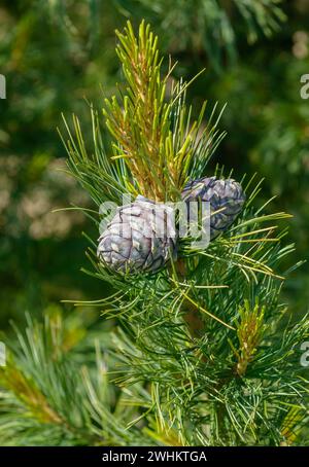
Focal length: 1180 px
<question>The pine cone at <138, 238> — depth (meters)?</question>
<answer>0.853m or so.</answer>
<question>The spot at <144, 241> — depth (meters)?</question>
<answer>0.855m or so.</answer>
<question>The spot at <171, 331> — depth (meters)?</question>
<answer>0.971m or so.</answer>
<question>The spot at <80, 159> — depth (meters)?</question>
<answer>0.903m or so.</answer>
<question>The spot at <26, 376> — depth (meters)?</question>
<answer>1.159m or so.</answer>
